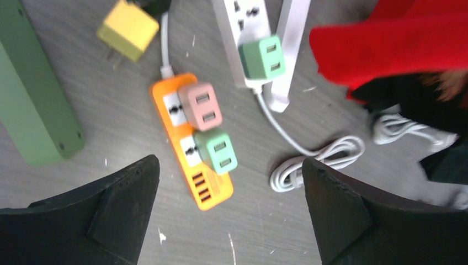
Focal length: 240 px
In a y-up frame laid over the photo, is the y component of the offset vector from the socket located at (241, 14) toward the green plug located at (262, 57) positive or negative? Format: JSON
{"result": "negative"}

Suppose the gripper picks items starting from the bottom of the frame and working up. Which of the socket or the green plug does it pick second? Format: JSON
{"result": "the socket"}

